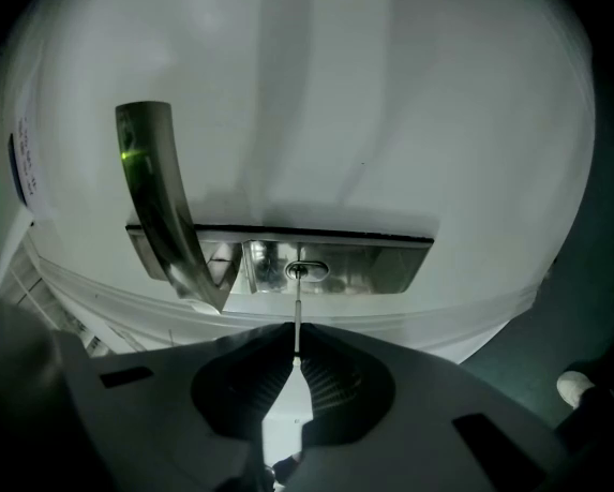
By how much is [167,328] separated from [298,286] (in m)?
0.25

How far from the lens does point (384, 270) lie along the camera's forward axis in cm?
15.4

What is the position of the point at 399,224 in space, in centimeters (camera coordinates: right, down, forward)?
(8.5, -2.0, 13.8)

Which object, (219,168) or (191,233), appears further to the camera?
(219,168)

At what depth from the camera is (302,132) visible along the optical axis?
9.8 centimetres

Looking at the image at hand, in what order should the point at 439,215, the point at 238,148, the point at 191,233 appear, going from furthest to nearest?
1. the point at 439,215
2. the point at 238,148
3. the point at 191,233

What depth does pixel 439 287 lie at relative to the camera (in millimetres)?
190

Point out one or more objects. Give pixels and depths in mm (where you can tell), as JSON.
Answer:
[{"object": "plate", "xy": [380, 265], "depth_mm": 150}, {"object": "keyhole", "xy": [305, 269], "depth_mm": 148}, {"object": "thin key", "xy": [297, 315]}, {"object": "lever", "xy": [162, 209], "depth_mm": 59}]

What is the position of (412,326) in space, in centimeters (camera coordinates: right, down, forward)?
(17.3, 13.1, 22.5)

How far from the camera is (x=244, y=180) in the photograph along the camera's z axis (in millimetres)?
113

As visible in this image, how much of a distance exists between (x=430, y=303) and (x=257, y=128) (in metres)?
0.30

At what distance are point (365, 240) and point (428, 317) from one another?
21.5 cm

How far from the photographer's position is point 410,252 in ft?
0.47

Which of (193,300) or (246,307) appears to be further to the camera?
(246,307)

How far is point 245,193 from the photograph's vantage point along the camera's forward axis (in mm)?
119

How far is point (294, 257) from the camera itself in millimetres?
140

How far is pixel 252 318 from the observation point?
0.672 ft

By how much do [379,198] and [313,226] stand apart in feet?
0.20
